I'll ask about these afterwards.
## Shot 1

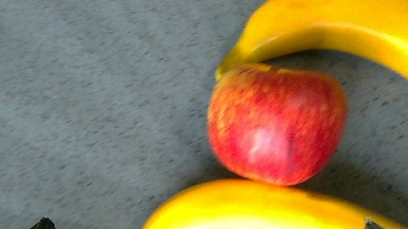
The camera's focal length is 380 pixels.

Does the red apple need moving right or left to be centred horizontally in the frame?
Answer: Left
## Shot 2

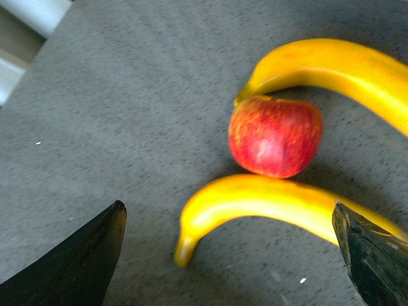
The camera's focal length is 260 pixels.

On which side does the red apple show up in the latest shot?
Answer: Right
